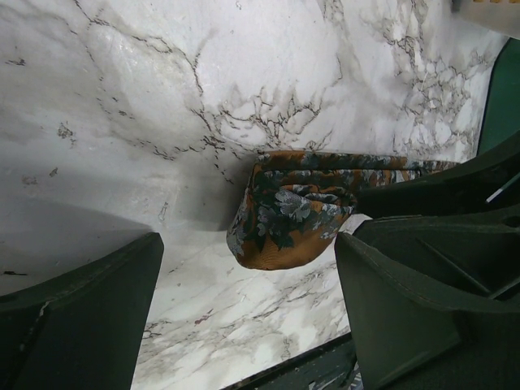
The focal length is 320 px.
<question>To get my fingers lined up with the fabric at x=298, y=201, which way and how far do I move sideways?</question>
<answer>2.3 cm to the right</answer>
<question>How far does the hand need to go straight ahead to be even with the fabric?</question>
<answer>roughly 1.3 cm</answer>
